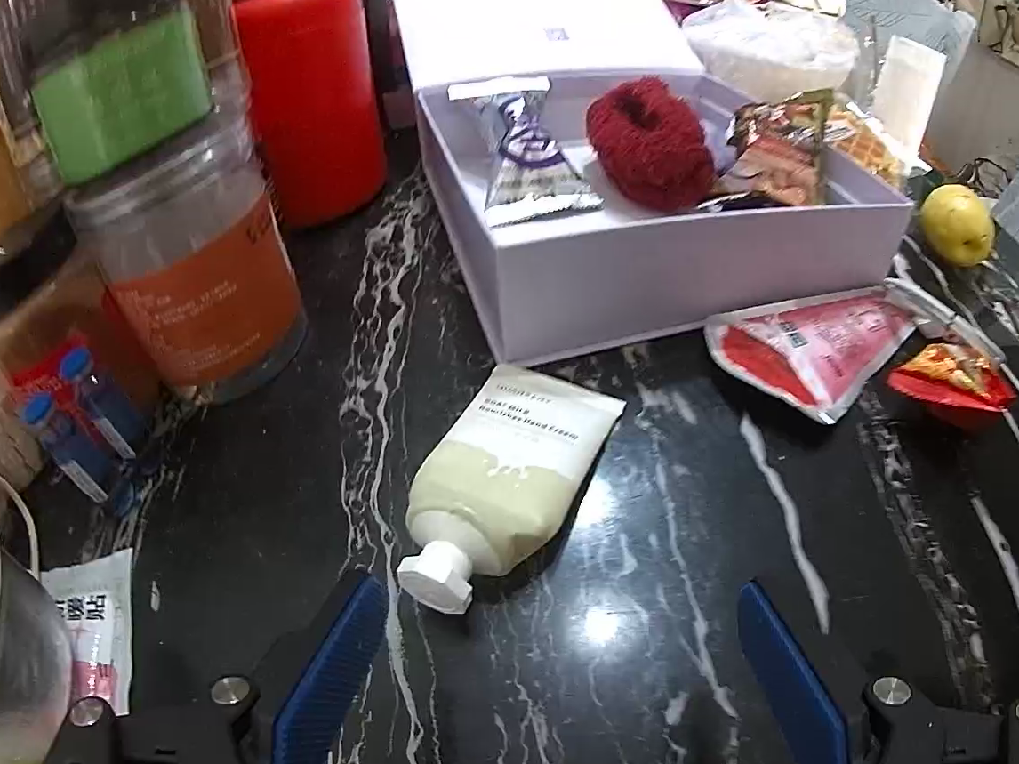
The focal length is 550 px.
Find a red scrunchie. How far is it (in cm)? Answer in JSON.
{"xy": [652, 141], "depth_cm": 26.0}
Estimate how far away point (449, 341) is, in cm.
23.3
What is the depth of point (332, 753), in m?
0.128
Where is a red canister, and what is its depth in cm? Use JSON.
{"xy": [314, 97], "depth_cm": 24.1}
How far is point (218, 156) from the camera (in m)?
0.151
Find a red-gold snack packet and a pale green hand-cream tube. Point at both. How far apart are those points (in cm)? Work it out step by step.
Red-gold snack packet: at (950, 377), depth ≈ 17.8 cm
Pale green hand-cream tube: at (509, 479), depth ≈ 16.8 cm
Gap in the image plane ≈ 17.8 cm
Depth gap = 17.8 - 16.8 = 1.0 cm
Straight-line distance = √(gap in the image plane² + depth gap²) = √(17.8² + 1.0²) = 17.8 cm
